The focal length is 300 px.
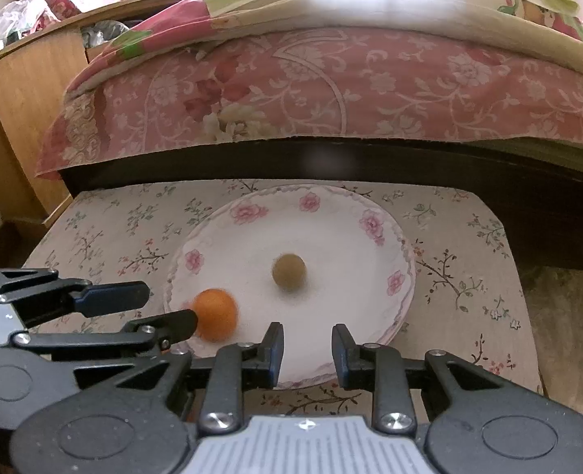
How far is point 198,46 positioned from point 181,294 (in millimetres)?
264

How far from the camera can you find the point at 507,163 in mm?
255

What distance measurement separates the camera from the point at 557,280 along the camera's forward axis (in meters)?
0.389

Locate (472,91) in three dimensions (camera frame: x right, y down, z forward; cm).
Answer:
(16.7, -14.2, 22.6)

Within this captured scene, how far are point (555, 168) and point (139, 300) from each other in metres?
0.422

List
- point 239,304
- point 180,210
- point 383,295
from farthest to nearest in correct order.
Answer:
1. point 180,210
2. point 239,304
3. point 383,295

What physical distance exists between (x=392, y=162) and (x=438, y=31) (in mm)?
151

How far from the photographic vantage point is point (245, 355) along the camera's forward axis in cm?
9.8

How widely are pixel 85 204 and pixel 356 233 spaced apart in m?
0.400

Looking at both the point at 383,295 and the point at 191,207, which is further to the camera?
the point at 191,207

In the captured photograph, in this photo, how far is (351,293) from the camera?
0.215 metres

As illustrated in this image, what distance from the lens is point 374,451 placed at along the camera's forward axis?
45mm

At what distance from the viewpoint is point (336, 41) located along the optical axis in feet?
0.829

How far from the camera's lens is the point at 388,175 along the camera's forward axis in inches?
11.99

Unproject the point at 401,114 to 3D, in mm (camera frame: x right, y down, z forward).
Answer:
(102, -118, 259)

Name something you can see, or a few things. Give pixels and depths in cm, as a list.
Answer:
- small brown-green fruit (289, 271): 21.9 cm
- white flower-rimmed plate (344, 238): 25.1 cm
- round orange fruit (215, 314): 19.0 cm

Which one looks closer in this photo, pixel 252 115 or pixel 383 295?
pixel 383 295

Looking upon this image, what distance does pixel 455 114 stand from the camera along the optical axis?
0.791ft
